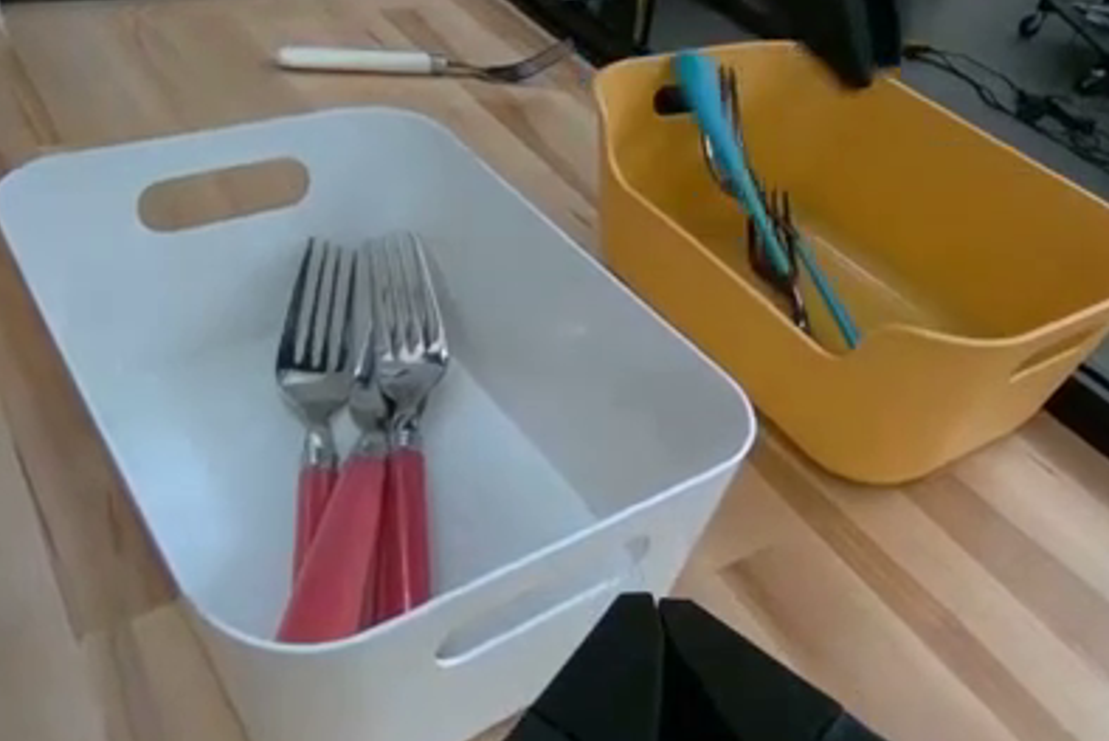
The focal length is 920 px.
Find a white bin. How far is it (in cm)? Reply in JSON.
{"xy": [592, 426], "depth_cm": 28.9}
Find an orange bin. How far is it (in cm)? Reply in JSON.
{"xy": [986, 263], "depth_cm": 38.3}
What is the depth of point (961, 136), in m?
0.37
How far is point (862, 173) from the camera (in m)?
0.42
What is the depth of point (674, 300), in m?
0.36
